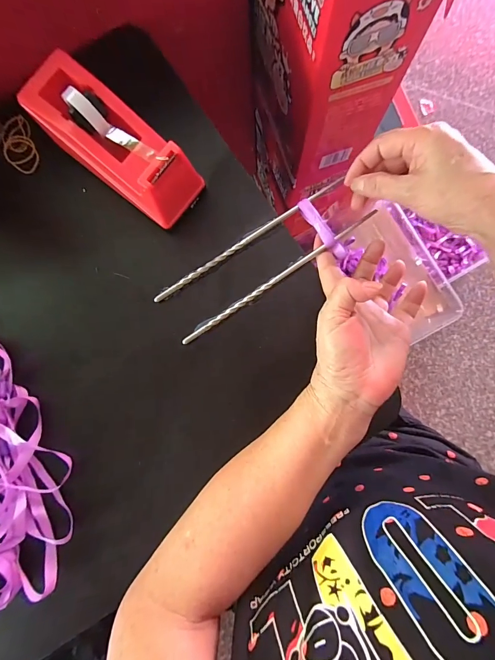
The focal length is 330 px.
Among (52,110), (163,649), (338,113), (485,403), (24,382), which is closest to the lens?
(163,649)

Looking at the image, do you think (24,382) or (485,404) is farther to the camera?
(485,404)

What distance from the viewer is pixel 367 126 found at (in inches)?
15.86

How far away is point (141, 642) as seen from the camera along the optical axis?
0.217 meters

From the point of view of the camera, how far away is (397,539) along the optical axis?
22.3 cm

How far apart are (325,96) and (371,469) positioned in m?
0.389

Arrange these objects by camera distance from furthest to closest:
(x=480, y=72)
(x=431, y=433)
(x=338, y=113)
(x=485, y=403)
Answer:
(x=480, y=72), (x=485, y=403), (x=431, y=433), (x=338, y=113)

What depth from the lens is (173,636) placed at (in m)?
0.217

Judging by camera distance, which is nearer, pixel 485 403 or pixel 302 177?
pixel 302 177

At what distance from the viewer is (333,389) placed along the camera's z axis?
0.257m

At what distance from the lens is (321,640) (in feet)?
0.618

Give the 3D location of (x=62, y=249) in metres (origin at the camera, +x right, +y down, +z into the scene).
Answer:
(-0.223, -0.098, 0.399)

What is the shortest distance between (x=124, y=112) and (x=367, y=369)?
0.967 feet

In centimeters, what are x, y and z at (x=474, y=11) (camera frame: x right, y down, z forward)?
(86.7, -121.8, 125.7)

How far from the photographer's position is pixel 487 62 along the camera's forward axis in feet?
3.950

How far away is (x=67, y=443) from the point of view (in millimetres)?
319

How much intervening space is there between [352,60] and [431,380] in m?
0.990

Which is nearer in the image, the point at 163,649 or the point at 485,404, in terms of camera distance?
the point at 163,649

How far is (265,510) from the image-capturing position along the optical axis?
0.246 meters

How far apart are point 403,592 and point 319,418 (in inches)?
4.50

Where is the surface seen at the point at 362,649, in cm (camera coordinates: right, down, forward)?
(6.5, 18.1, 18.7)

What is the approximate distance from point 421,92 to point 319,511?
57.69 inches

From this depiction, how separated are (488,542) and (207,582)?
18.4cm
